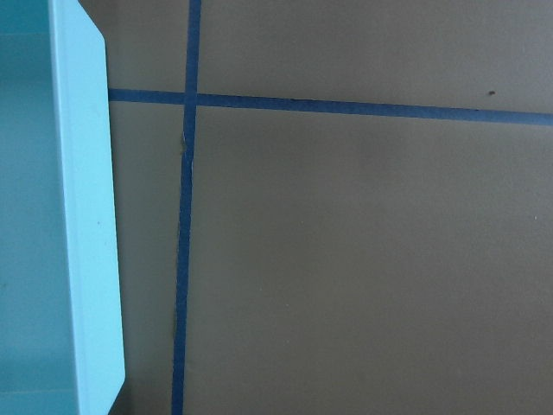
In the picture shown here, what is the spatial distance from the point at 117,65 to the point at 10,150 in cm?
11.4

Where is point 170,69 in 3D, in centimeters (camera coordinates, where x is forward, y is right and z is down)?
(33.8, -9.0, -11.5)

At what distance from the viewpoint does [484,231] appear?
355mm

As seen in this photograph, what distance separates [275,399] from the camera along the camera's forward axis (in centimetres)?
35.4

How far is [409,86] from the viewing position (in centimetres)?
34.7

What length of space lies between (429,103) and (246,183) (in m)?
0.17

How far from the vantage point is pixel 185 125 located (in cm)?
34.0

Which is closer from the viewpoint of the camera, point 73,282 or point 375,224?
point 73,282

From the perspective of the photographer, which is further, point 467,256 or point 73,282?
point 467,256

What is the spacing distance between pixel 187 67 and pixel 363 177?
6.97 inches

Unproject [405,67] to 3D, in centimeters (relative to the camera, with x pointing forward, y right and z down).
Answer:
(34.6, 11.1, -12.0)

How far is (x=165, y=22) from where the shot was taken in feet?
1.10

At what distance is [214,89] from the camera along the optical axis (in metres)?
0.34

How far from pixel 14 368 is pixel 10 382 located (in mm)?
13

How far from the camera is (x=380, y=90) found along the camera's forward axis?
346mm

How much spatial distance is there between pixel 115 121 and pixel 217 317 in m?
0.19

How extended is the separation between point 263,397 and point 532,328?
0.823 feet

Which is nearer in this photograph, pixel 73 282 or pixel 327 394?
pixel 73 282

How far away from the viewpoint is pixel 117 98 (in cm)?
33.7

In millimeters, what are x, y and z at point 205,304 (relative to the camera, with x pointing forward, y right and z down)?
(348, -63, 86)

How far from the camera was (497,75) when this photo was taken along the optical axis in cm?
34.9
